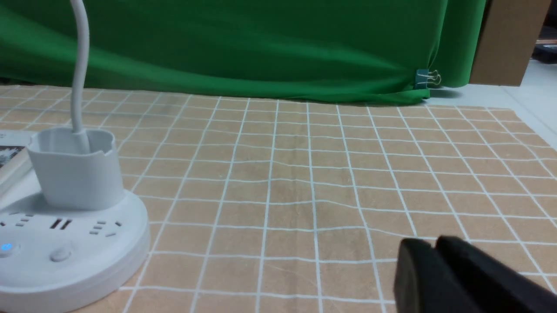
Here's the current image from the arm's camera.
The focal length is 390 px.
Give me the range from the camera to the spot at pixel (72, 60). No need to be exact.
640 millimetres

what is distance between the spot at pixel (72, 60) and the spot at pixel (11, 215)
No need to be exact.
389 millimetres

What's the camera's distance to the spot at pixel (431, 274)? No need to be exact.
91 millimetres

